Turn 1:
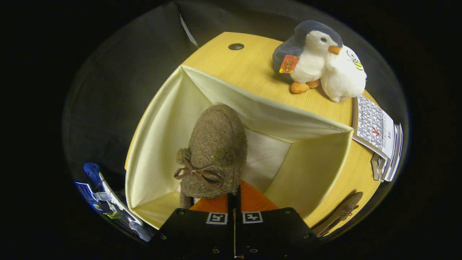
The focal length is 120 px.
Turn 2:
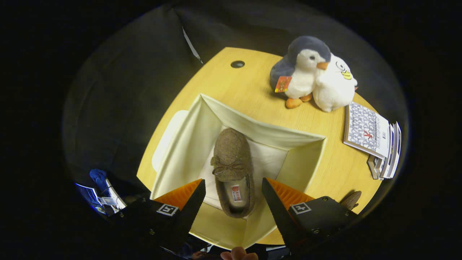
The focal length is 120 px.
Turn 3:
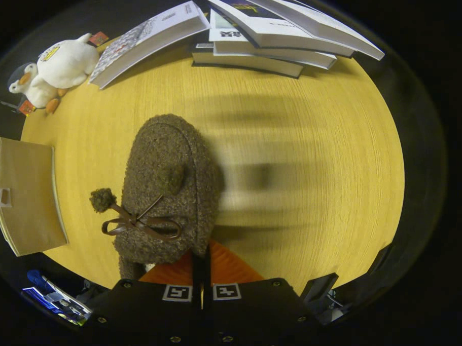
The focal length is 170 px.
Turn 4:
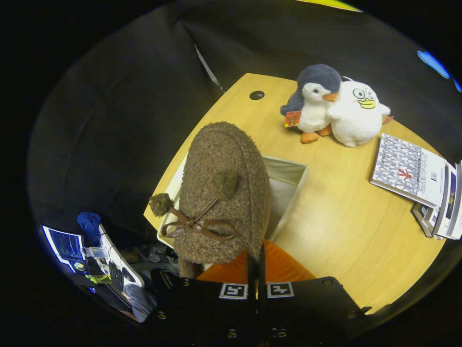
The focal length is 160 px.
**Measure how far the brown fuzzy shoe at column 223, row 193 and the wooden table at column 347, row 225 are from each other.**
about 35.8 centimeters

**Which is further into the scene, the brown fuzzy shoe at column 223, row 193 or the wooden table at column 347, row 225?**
the wooden table

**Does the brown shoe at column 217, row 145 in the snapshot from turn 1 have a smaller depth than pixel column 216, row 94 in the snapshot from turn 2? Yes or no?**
yes

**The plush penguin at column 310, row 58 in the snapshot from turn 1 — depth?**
about 14.8 centimeters

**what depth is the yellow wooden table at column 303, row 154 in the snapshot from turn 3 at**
about 20.3 centimeters

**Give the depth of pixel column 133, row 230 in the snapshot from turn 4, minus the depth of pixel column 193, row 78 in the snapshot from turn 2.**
57.0 centimeters

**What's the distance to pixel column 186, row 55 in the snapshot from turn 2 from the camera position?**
about 58.9 centimeters

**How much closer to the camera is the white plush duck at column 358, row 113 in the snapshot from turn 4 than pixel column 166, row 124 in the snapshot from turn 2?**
13.6 centimeters

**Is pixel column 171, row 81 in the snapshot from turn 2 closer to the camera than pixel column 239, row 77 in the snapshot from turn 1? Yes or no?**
no

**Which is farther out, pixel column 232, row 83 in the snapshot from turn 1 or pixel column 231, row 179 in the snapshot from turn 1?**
pixel column 232, row 83 in the snapshot from turn 1

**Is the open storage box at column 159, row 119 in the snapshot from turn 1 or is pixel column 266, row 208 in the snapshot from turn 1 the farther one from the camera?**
the open storage box at column 159, row 119 in the snapshot from turn 1

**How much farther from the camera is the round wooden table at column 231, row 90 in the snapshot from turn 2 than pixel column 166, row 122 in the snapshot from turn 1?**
23.1 centimeters

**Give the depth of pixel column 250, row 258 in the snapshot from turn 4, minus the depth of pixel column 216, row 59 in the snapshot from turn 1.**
-21.1 centimeters

